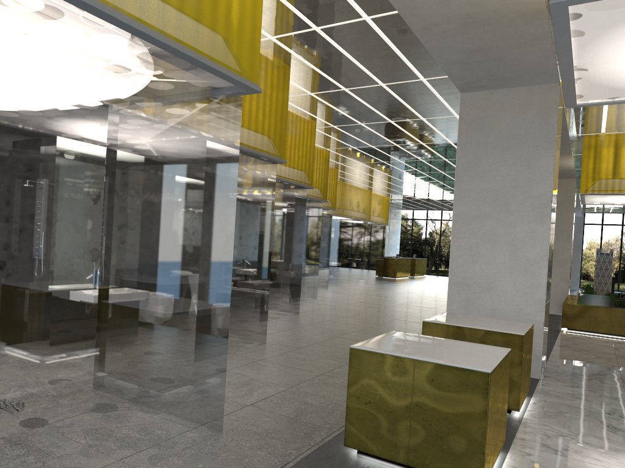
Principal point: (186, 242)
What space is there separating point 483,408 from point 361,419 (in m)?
1.14

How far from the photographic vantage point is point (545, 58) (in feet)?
27.1

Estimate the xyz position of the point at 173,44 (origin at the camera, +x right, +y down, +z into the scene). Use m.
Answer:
(-0.10, -1.75, 4.61)

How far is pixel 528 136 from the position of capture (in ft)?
31.6

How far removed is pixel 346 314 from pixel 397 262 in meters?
24.0

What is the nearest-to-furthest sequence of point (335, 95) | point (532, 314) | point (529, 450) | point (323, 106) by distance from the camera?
point (529, 450), point (532, 314), point (335, 95), point (323, 106)

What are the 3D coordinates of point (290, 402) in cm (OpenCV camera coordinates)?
(142, 220, 714)

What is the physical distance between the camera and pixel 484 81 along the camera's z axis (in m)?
9.54

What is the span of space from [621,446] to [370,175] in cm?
2206

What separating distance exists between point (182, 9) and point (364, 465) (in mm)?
4753

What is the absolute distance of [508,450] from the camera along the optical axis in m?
5.87

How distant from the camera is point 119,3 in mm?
4129

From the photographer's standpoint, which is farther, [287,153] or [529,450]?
[287,153]

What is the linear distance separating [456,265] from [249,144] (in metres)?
4.75

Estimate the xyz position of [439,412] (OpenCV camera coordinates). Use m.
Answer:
(2.37, 1.60, 4.90)

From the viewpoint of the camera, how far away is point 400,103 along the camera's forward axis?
13.3 m

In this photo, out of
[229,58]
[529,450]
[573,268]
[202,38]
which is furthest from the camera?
[573,268]

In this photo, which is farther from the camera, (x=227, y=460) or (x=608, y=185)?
(x=608, y=185)

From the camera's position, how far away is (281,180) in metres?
14.2

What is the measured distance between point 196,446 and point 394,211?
4563cm

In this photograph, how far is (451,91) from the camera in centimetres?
1197

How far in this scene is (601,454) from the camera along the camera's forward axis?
5.91 metres

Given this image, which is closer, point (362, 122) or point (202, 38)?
point (202, 38)
